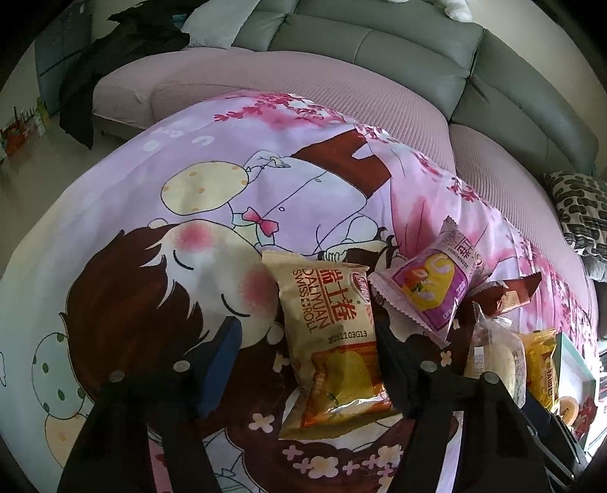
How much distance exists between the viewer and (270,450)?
0.298 feet

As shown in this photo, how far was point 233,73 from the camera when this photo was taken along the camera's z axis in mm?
389

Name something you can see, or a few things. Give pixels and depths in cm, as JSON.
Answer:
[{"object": "Swiss-roll pack", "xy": [334, 341], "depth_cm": 9.5}]

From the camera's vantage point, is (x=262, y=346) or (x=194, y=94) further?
(x=194, y=94)

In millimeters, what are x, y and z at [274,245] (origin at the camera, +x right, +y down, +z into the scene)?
(-18, -10, 146)

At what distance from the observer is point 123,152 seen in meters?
0.169

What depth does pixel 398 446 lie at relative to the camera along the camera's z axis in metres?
0.099

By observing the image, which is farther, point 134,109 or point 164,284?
point 134,109

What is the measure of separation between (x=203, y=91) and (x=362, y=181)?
1.449ft

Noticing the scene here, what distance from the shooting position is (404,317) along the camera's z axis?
0.142 metres

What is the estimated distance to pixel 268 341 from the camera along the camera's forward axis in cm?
12.2

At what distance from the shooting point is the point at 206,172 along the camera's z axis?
165 mm

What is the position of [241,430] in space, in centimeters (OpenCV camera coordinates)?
(-3.2, 8.7, 9.4)

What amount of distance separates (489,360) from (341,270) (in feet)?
0.385

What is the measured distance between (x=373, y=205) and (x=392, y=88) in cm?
59.2

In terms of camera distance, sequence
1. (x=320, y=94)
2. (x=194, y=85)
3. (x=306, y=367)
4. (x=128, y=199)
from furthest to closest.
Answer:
(x=194, y=85), (x=320, y=94), (x=128, y=199), (x=306, y=367)

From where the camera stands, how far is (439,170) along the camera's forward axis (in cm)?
25.7

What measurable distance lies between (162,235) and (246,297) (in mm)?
71
